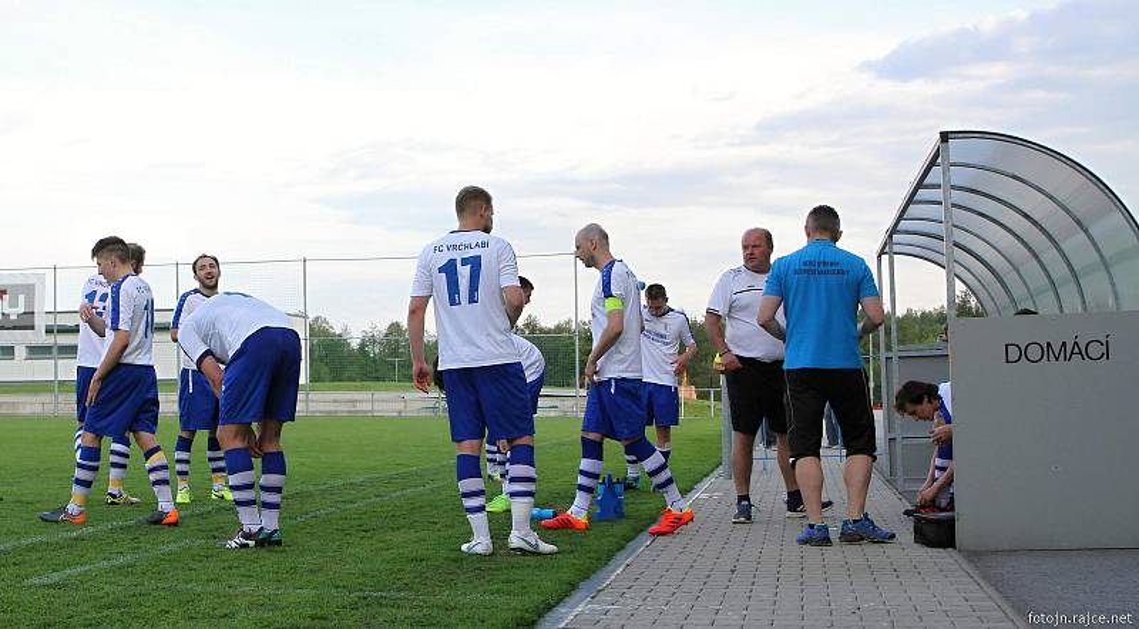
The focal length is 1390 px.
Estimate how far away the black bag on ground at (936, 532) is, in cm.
764.1
